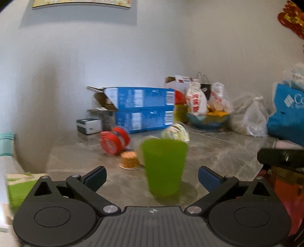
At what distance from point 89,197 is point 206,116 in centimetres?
62.6

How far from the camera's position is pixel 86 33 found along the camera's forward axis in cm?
61.2

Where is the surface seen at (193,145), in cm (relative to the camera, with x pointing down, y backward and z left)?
(3.6, -46.0, -13.8)

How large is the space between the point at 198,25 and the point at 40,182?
1478mm

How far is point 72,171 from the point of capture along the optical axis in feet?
0.948

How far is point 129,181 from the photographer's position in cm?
26.4

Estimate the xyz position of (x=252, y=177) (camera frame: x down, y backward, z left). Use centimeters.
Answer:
(9.3, -23.7, -21.3)

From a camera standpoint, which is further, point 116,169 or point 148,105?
point 148,105

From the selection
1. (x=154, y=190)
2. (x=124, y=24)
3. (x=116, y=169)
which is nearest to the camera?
(x=154, y=190)

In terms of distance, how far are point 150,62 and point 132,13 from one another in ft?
1.336

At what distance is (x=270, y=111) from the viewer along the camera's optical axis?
0.602 m

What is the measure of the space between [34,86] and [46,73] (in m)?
0.091

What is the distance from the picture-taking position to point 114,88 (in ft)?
1.755

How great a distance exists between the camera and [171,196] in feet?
0.709

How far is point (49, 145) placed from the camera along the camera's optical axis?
635 mm

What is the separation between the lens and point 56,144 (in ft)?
1.575

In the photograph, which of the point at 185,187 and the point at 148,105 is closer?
the point at 185,187
